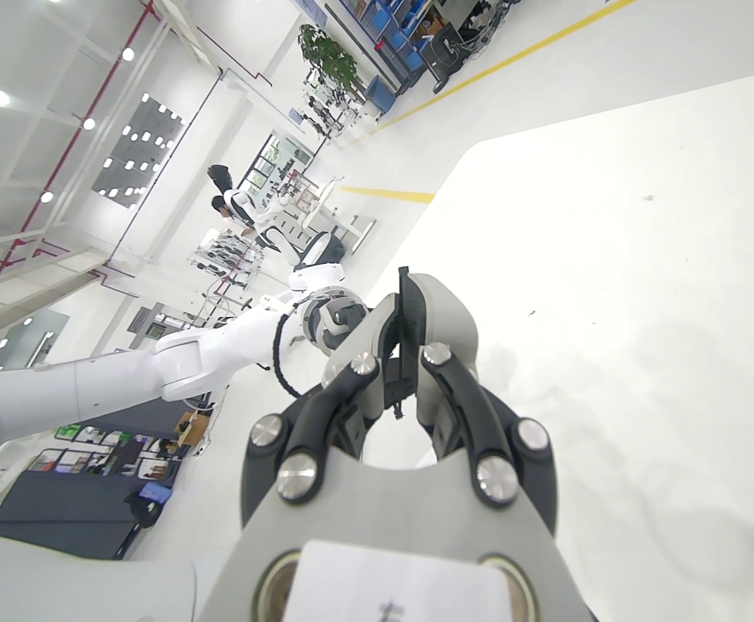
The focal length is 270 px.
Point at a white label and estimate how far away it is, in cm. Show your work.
Pixel: (341, 582)
Endpoints: (294, 581), (506, 581)
Span in pixels = 506 - 294 = 212 px
Real span: about 3.7 cm
Depth = focal length * real span / span in pixels = 270 * 3.7 / 212 = 4.7 cm
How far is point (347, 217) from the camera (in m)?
3.758
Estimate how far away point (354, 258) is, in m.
2.919
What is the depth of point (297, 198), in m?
2.772
